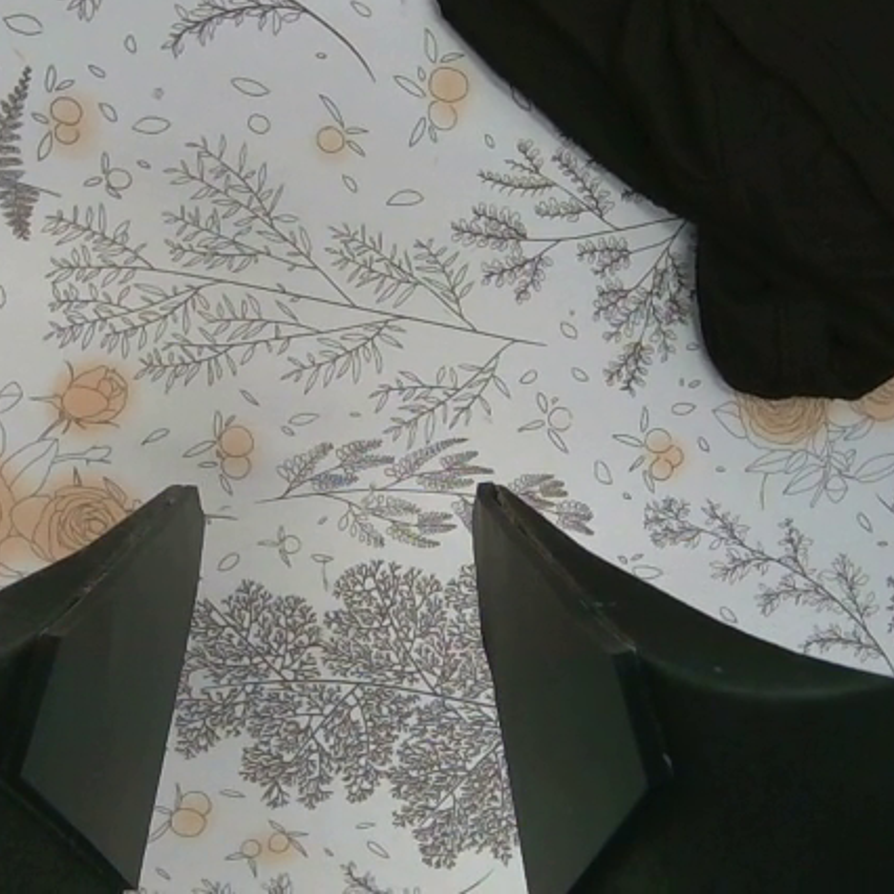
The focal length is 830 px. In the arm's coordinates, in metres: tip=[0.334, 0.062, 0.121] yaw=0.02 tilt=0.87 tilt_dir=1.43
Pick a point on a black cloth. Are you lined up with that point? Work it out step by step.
Black cloth: at (783, 64)
Where the gripper would land if it went straight down: (277, 455)
Offset right in the image: about 0.156 m
Offset up in the image: about 0.122 m
Image right, in the arm's axes = (cos(yaw), sin(yaw)) = (cos(0.02), sin(0.02)) = (1.000, 0.020)
Image up, in the arm's axes = (-sin(yaw), cos(yaw)) = (-0.020, 1.000)
Move = offset right * image right + offset up * image up = 0.156 * (1.000, 0.020) + 0.122 * (-0.020, 1.000) = (0.154, 0.125) m
Goal = tip + move = (0.334, 0.062) + (0.154, 0.125) = (0.488, 0.187) m
Distance to move = sqrt(0.154^2 + 0.125^2) = 0.198 m
Lined up (within 0.02 m)? 0.198 >= 0.02, so no
